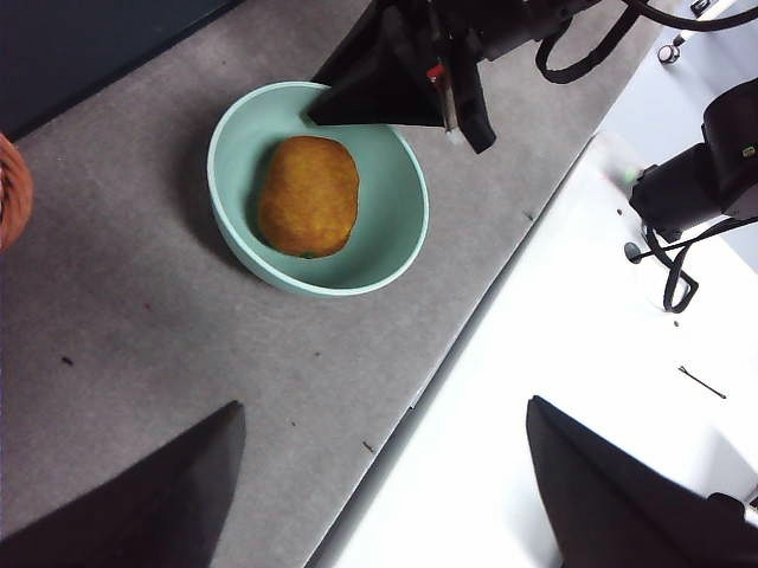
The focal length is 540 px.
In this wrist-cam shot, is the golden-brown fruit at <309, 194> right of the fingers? No.
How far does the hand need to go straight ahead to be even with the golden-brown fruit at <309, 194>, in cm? 17.5
